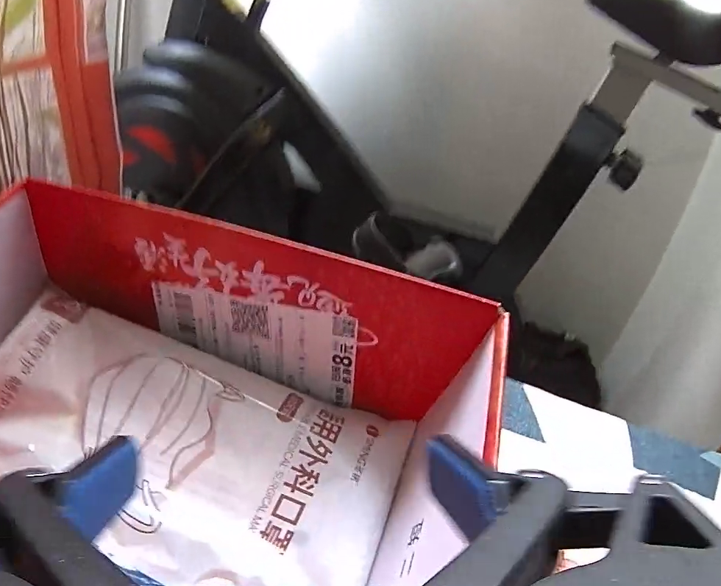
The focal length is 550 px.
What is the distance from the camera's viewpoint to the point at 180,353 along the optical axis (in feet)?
0.990

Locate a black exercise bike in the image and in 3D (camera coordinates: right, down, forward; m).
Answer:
(309,109), at (-0.067, -0.259, 0.741)

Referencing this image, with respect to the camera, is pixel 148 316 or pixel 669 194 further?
pixel 669 194

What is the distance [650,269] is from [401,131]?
1.796ft

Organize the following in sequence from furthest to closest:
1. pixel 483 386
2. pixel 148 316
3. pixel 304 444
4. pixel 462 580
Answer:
1. pixel 148 316
2. pixel 304 444
3. pixel 483 386
4. pixel 462 580

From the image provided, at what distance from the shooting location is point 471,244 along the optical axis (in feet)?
2.535

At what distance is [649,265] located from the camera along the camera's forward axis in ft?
3.127

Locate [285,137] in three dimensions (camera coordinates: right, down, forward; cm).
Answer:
(-10.5, -22.8, 77.6)

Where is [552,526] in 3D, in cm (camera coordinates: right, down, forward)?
(3.2, 3.7, 8.0)

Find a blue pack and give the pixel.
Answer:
(147, 584)

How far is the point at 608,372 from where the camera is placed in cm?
103.8

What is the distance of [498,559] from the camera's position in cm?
7.0

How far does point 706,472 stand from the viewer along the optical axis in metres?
0.375

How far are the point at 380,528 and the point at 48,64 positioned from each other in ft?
2.072

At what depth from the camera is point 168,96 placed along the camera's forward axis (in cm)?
77.9

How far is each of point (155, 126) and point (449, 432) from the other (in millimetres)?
747

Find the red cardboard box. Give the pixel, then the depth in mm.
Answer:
(103,256), 313 mm

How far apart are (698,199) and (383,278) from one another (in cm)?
79.8

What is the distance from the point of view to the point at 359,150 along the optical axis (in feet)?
3.433

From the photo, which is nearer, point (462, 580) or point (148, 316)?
point (462, 580)
